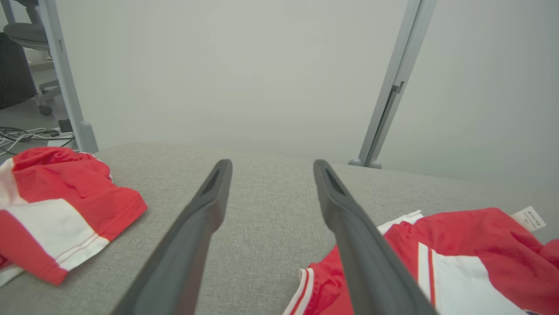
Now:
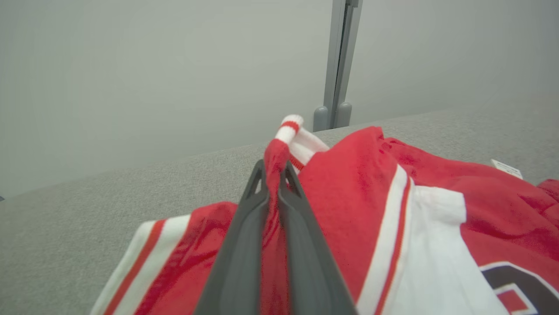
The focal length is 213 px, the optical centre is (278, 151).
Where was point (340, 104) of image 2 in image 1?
[372, 161]
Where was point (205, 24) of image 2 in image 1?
[292, 81]
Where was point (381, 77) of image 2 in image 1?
[409, 149]
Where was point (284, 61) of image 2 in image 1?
[336, 117]
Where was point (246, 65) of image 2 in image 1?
[309, 113]
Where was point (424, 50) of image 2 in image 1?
[448, 137]
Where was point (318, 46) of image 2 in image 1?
[364, 114]
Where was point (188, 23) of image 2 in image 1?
[281, 78]
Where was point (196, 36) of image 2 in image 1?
[283, 86]
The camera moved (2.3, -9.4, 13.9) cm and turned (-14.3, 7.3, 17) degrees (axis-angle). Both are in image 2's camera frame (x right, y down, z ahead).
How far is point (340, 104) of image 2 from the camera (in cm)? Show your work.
Same point in image 1: (372, 161)
Lens distortion: small
Without the rotation = (372, 161) rotated by (14.3, -7.3, -17) degrees = (335, 85)
Parallax in y = 85 − 104 = -19 px
Pixels from centre = 85 − 151 = -66 px
Depth = (focal length × move down − pixels from centre × move ahead) / parallax = (213 × (-9.4) − (-66) × 13.9) / (-19) = (-2002.2 − (-917.4)) / (-19) = -1084.8 / (-19) = 57.1 cm
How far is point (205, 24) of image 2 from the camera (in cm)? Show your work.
Same point in image 1: (292, 81)
Lens distortion: small
Without the rotation = (292, 81) rotated by (14.3, -7.3, -17) degrees = (233, 18)
Parallax in x = 233 − 205 = 28 px
Pixels from centre = 233 − 278 = -45 px
Depth = (focal length × move right − pixels from centre × move ahead) / parallax = (213 × 2.3 − (-45) × 13.9) / 28 = (489.9 − (-625.5)) / 28 = 1115.4 / 28 = 39.8 cm
